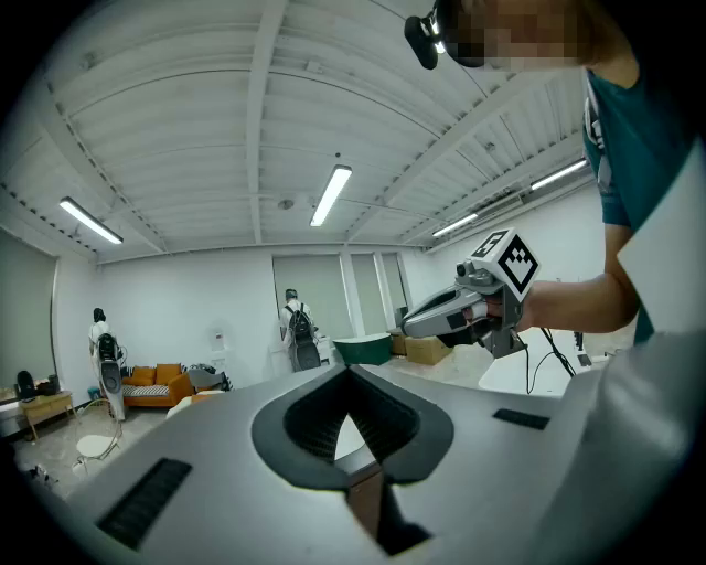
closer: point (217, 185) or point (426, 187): point (217, 185)
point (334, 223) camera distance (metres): 3.3
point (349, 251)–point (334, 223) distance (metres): 1.0
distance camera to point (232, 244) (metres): 2.7
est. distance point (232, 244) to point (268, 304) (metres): 1.4
